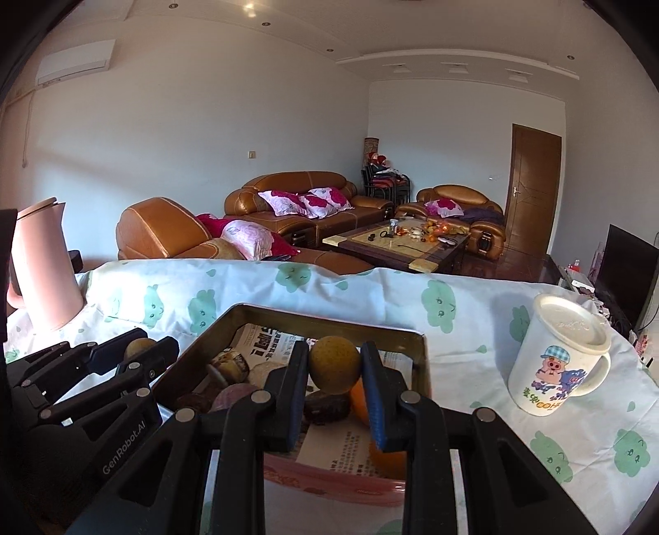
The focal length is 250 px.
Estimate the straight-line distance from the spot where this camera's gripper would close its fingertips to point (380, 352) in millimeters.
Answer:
134

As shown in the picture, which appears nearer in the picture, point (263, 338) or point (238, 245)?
point (263, 338)

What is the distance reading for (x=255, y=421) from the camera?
0.211 ft

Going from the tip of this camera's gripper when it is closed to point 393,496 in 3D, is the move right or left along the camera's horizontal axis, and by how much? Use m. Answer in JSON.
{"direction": "right", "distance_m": 0.034}

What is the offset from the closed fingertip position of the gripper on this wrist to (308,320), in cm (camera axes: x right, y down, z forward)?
(-2.5, 0.0, 12.1)

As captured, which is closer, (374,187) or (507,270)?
(507,270)

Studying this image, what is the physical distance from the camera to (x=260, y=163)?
104.13 inches

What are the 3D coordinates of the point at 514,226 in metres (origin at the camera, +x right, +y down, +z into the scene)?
(2.945, -0.929, 3.251)

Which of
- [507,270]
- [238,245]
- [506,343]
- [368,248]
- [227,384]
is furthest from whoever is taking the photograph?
[507,270]

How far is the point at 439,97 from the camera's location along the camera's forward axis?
10.198 ft

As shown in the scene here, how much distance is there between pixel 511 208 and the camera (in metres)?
3.191

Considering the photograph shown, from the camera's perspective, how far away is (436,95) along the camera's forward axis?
312.0cm

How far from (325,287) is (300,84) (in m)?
3.561

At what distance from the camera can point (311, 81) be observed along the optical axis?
8.952ft

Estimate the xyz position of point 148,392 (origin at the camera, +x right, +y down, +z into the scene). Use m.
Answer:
(-0.078, 0.047, 0.079)

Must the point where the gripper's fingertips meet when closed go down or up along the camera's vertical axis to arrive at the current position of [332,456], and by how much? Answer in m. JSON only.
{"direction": "down", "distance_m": 0.091}

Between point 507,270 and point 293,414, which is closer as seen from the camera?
point 293,414

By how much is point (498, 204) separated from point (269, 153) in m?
3.474

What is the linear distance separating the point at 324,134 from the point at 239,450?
394.0cm

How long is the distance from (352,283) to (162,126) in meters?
2.476

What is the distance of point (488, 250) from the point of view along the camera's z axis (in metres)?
2.723

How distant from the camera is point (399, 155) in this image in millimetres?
3918

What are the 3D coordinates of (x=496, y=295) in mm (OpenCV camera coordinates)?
(208, 16, 273)

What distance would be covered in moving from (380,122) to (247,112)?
2646mm

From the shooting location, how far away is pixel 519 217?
315.3cm

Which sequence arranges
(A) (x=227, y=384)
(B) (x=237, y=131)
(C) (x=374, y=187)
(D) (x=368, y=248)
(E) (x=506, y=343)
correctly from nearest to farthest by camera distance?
1. (A) (x=227, y=384)
2. (E) (x=506, y=343)
3. (D) (x=368, y=248)
4. (B) (x=237, y=131)
5. (C) (x=374, y=187)

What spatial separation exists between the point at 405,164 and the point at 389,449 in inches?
179.82
